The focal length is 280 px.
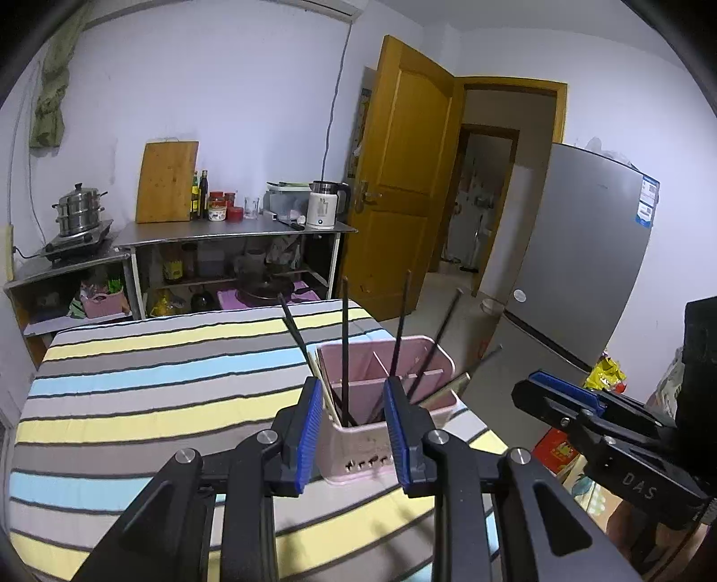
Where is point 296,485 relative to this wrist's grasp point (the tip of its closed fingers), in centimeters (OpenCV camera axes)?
(-1.7, 1.5, -6.4)

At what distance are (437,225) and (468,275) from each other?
6.597 feet

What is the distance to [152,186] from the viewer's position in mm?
1022

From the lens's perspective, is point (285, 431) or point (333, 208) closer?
point (285, 431)

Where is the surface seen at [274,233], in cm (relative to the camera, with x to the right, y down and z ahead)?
(-36.0, -35.2, 115.9)

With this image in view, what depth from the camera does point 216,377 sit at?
0.386m

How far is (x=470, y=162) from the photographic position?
9.989 ft

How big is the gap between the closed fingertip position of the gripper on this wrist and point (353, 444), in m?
0.147

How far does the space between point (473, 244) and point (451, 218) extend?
684 millimetres

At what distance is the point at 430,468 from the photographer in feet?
0.223

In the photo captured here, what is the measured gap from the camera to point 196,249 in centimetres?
127.3

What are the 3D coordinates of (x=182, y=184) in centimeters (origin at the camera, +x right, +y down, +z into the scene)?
(-89.2, -66.1, 110.2)

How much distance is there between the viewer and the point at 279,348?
1.604ft

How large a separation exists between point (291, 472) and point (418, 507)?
0.920ft

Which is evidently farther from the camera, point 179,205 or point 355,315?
point 179,205

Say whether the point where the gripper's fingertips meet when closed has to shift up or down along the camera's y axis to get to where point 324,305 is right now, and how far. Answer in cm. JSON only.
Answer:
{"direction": "up", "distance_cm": 5.2}

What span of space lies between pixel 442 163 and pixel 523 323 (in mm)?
1290

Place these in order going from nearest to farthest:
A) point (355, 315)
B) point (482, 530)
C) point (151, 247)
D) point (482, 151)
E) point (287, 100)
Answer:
point (482, 530) → point (355, 315) → point (151, 247) → point (287, 100) → point (482, 151)

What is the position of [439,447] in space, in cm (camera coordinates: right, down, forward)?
(2.5, 4.0, 7.2)

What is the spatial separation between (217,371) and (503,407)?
4.044ft

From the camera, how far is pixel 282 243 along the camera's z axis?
1.482m

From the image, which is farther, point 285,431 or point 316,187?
point 316,187

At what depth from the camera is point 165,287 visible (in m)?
1.199

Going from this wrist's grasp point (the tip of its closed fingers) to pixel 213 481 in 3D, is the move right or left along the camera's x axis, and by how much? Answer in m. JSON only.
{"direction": "left", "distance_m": 0.040}

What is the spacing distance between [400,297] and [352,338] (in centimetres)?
160.9

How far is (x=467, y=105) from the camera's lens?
2.426 meters

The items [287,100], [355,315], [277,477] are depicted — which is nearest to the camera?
[277,477]
